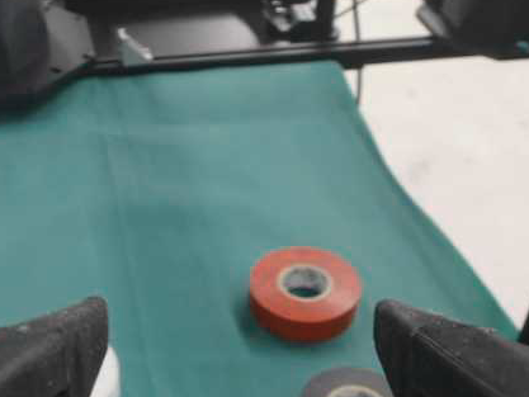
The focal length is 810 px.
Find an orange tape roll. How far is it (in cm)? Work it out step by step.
Position in the image: (305, 287)
Edge pixels: (250, 294), (360, 294)
Apparent span = 360 - 250 = 110 px
Actual span: about 7.2 cm
Distance from the camera = focal length * actual span / apparent span = 810 * 7.2 / 110 = 53.0 cm
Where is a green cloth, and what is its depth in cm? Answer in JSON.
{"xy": [141, 192], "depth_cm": 63.2}
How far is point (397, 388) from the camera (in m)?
0.15
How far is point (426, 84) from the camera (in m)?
2.33
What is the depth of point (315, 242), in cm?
59.9
